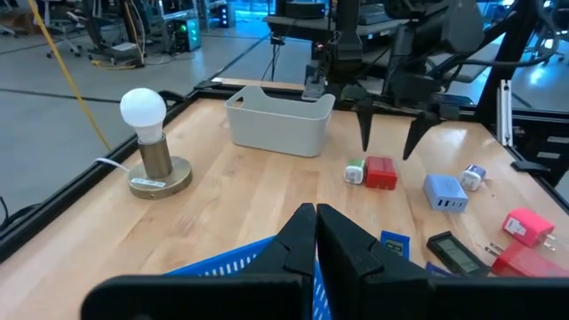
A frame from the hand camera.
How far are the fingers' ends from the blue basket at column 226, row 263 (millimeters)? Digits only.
205
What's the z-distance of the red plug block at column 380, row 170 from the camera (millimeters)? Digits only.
464
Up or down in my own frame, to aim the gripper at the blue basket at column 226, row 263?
down
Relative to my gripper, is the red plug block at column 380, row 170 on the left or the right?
right
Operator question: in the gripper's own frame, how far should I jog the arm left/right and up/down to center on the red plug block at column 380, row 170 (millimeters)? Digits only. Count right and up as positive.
139, -114
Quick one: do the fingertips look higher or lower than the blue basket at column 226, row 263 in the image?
higher
